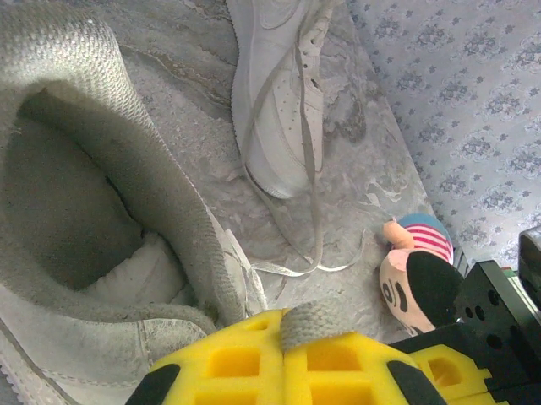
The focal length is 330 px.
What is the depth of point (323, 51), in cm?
48.7
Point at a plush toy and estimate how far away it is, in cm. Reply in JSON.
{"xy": [419, 280], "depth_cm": 34.8}
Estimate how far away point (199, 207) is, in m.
0.127
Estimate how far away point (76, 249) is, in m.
0.146
